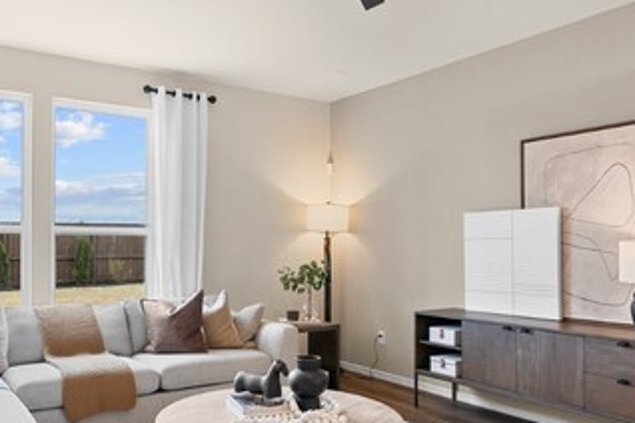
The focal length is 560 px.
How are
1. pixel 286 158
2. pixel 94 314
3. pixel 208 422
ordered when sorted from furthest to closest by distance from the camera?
1. pixel 286 158
2. pixel 94 314
3. pixel 208 422

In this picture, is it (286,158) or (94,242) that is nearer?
(94,242)

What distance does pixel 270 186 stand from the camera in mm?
5595

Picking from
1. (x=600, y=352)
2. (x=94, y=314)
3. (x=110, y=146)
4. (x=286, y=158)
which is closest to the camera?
(x=600, y=352)

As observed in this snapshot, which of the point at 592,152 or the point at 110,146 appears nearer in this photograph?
the point at 592,152

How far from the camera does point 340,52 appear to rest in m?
4.54

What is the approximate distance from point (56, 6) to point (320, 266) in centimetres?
331

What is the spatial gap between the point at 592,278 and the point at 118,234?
362cm

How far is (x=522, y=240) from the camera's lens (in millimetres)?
4188

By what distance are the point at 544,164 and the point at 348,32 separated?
1656 mm

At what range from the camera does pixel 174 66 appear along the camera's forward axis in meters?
4.77

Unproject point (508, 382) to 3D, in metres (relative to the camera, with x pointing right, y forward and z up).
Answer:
(1.23, 3.75, -1.13)

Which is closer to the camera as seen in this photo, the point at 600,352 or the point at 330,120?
the point at 600,352

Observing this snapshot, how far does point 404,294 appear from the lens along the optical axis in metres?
5.17

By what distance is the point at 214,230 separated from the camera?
519 centimetres

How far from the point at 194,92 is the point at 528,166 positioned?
281cm

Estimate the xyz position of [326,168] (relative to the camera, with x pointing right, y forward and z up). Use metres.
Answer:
(0.07, 6.00, 0.44)

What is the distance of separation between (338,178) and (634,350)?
10.9 ft

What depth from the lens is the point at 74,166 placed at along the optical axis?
456 centimetres

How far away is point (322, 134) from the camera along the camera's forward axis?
237 inches

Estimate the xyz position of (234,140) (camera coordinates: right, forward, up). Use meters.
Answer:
(-0.81, 5.37, 0.67)

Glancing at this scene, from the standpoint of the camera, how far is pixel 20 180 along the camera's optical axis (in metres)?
4.25

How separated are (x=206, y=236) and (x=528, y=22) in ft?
10.0
